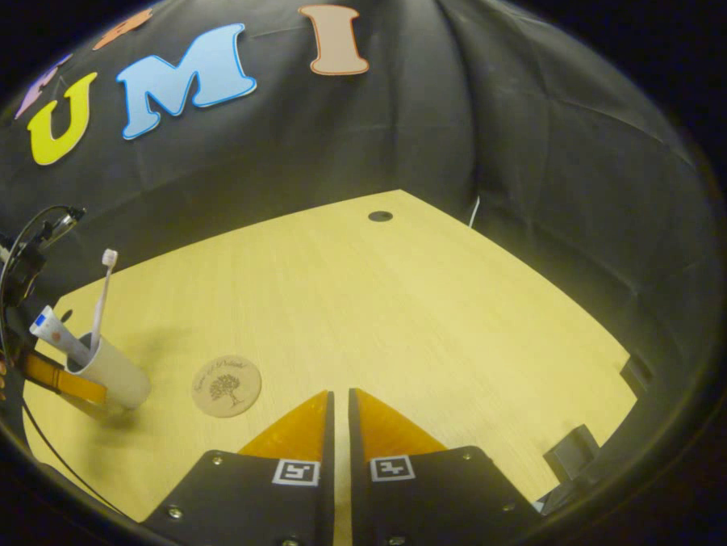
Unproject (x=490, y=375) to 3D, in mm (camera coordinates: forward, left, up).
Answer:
(247, -146, -126)

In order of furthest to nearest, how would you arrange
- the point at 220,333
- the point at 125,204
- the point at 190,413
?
the point at 125,204
the point at 220,333
the point at 190,413

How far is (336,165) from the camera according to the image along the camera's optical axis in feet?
1.969

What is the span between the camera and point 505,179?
1.746 ft

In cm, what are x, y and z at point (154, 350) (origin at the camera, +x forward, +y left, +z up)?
(28.4, 31.2, -13.2)

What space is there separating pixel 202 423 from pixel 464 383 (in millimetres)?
293

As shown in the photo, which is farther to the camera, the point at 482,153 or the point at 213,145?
the point at 482,153

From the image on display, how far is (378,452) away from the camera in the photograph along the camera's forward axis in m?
0.076

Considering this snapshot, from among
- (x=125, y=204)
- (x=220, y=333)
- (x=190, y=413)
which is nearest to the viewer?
(x=190, y=413)

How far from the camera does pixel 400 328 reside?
31.7 centimetres

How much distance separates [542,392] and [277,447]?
0.938 feet

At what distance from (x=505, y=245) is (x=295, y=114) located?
628 mm

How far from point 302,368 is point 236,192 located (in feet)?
1.624

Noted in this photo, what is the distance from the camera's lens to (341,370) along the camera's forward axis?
0.270 meters

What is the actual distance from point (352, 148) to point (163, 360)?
0.645m

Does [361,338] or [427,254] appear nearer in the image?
[361,338]

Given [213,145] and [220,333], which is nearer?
[220,333]

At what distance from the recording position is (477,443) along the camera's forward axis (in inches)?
7.14

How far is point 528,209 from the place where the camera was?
498mm

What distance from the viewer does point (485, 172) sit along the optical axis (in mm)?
592

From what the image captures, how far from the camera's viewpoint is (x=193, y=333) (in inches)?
12.46

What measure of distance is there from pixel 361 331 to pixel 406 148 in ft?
1.851

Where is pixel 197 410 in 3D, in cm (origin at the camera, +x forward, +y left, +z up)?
(21.5, 18.6, -18.0)
